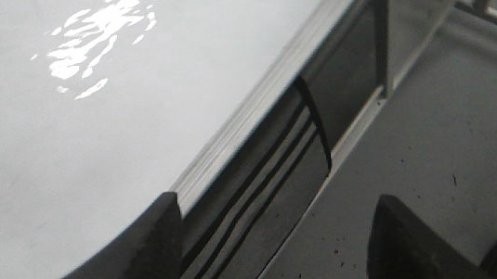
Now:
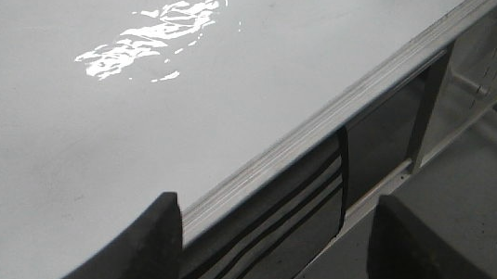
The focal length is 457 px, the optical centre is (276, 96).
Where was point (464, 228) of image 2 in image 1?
[452, 130]
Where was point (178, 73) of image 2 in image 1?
[104, 82]
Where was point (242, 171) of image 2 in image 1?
[199, 157]
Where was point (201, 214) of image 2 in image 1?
hidden
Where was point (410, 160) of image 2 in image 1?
[381, 86]
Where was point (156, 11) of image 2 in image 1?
[57, 28]
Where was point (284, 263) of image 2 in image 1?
[283, 216]
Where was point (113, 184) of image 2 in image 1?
[71, 208]
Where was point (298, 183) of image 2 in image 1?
[270, 143]
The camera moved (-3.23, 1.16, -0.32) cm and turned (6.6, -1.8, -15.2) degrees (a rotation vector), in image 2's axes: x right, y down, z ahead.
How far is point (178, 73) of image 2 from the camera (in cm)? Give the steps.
In image 1: (104, 82)
Lens distortion: small
With the camera's turn undone = (104, 82) rotated by (-6.6, 1.8, 15.2) degrees = (123, 92)
Disparity in x = 123 − 178 = -55 px
Pixels from centre = 123 − 276 = -153 px
Depth = (focal length × move right − pixels from centre × move ahead) / disparity = (457 × (-3.23) − (-153) × (-0.32)) / (-55) = (-1476.11 − 48.96) / (-55) = -1525.07 / (-55) = 27.7 cm
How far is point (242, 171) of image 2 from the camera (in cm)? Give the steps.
In image 1: (199, 157)
Lens distortion: small
With the camera's turn undone = (199, 157) rotated by (-6.6, 1.8, 15.2) degrees = (192, 190)
Disparity in x = 192 − 242 = -50 px
Pixels from centre = 192 − 276 = -84 px
Depth = (focal length × move right − pixels from centre × move ahead) / disparity = (457 × (-3.23) − (-84) × (-0.32)) / (-50) = (-1476.11 − 26.88) / (-50) = -1502.99 / (-50) = 30.1 cm
